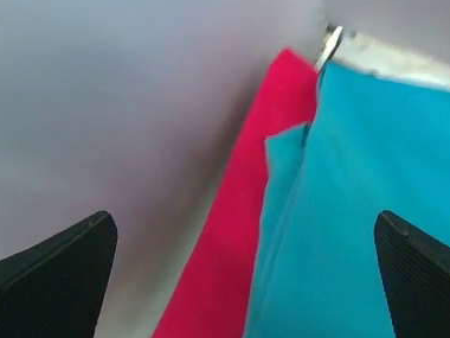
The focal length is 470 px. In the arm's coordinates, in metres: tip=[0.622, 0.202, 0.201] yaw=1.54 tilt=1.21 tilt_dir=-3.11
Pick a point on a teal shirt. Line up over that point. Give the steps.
Teal shirt: at (449, 183)
Going straight down, the gripper lands at: (272, 250)
Gap right in the picture ≈ 0.082 m
Gap up in the picture ≈ 0.033 m
Picture right, in the arm's axes = (cos(yaw), sin(yaw)) = (cos(1.54), sin(1.54)) = (0.031, 1.000)
Picture up, in the arm's axes = (-sin(yaw), cos(yaw)) = (-1.000, 0.031)
Move = gap right × picture right + gap up × picture up = 0.082 × (0.031, 1.000) + 0.033 × (-1.000, 0.031) = (-0.030, 0.083) m
Target = tip + move = (0.622, 0.202) + (-0.030, 0.083) = (0.592, 0.285) m
Length of the move = √((-0.030)² + 0.083²) = 0.088 m
Lined up to begin with (within 0.02 m)? 0.088 ≥ 0.02, so no
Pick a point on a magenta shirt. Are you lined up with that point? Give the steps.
Magenta shirt: at (224, 276)
Going straight down, the gripper lands at: (272, 250)
Gap right in the picture ≈ -0.027 m
Gap up in the picture ≈ -0.009 m
Picture right, in the arm's axes = (cos(yaw), sin(yaw)) = (cos(1.54), sin(1.54)) = (0.031, 1.000)
Picture up, in the arm's axes = (-sin(yaw), cos(yaw)) = (-1.000, 0.031)
Move = gap right × picture right + gap up × picture up = -0.027 × (0.031, 1.000) + (-0.009) × (-1.000, 0.031) = (0.008, -0.027) m
Target = tip + move = (0.622, 0.202) + (0.008, -0.027) = (0.630, 0.175) m
Length of the move = √(0.008² + (-0.027)²) = 0.028 m
Lined up (within 0.02 m)? 0.028 ≥ 0.02, so no
